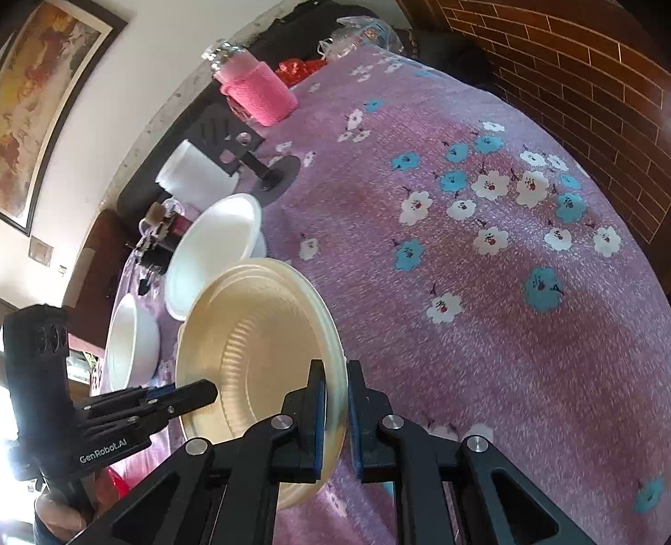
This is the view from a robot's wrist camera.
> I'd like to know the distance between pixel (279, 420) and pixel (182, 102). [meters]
Approximately 1.765 meters.
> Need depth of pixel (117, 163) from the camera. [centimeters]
It's 128.9 centimeters away.
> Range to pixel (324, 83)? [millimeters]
The camera is 399 millimeters from pixel (324, 83).
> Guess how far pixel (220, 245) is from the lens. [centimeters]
28.1 centimeters, roughly.
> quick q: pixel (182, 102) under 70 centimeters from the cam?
no
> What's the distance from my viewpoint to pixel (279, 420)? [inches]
3.0 inches from the camera.
